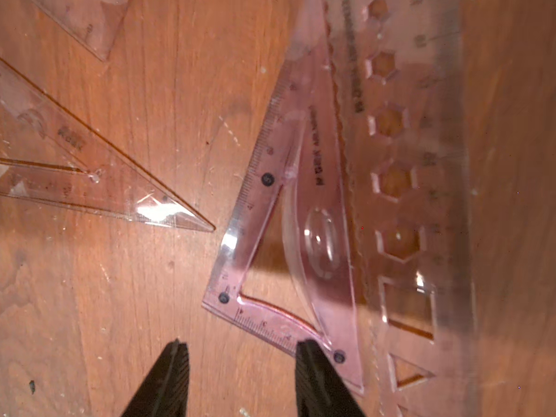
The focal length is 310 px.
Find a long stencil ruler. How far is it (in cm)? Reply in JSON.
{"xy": [437, 125], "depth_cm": 8.7}
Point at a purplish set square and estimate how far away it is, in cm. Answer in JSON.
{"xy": [324, 197], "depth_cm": 10.2}
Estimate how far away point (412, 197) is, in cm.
9.4
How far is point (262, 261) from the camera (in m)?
0.115
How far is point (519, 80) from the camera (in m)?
0.079
